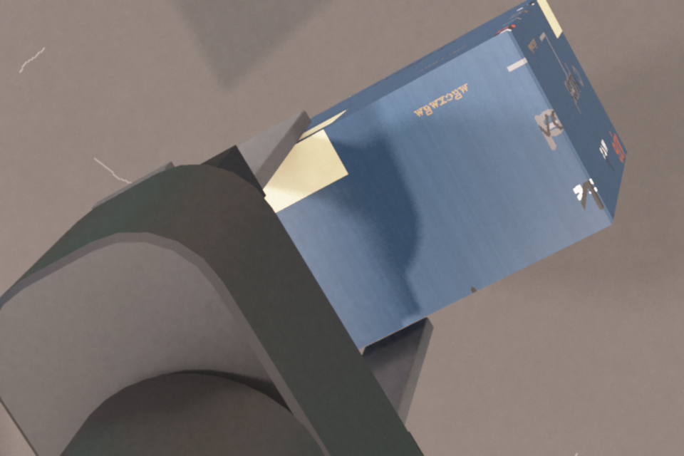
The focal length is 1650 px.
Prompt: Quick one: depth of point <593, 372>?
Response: I'd say 70.6 cm.

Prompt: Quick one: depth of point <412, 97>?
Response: I'd say 44.6 cm.

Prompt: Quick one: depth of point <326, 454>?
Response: I'd say 32.6 cm.

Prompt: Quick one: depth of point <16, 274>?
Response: I'd say 70.4 cm.

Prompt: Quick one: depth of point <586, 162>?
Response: I'd say 44.9 cm.

